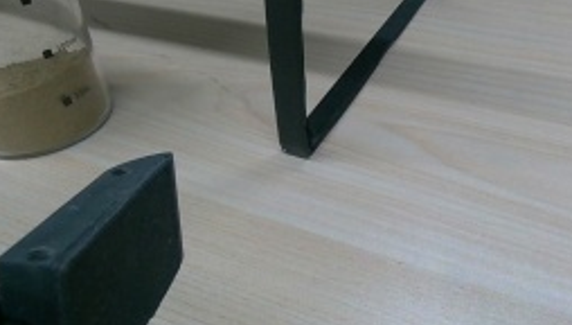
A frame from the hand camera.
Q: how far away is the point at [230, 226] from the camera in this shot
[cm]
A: ~13.9 centimeters
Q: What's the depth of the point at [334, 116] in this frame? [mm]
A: ~172 millimeters
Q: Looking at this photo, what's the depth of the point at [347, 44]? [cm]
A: ~22.1 centimeters
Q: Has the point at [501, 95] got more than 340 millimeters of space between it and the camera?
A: no
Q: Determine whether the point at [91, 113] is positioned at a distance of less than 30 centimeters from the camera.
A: yes
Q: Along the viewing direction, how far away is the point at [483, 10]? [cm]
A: ~24.1 centimeters
